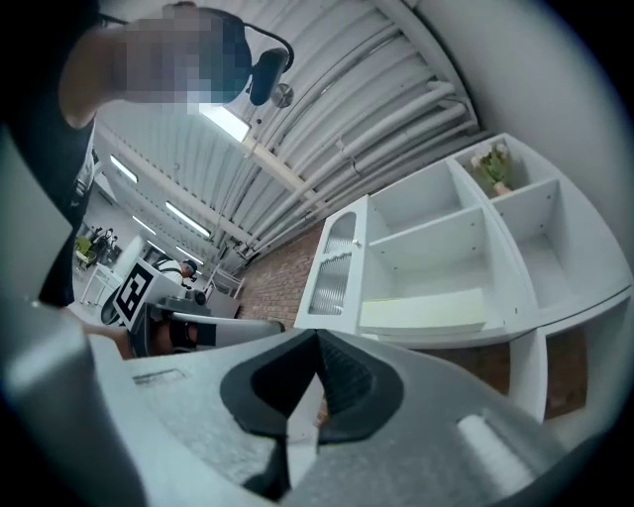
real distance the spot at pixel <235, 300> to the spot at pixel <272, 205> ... 201 cm
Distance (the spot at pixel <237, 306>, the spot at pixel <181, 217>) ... 292 cm
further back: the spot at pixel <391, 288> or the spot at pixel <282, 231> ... The spot at pixel <282, 231>
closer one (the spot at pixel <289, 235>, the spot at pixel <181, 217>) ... The spot at pixel <289, 235>
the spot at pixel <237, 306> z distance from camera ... 271 cm
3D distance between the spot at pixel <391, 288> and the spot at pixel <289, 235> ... 203 cm
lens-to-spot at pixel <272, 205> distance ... 254 cm
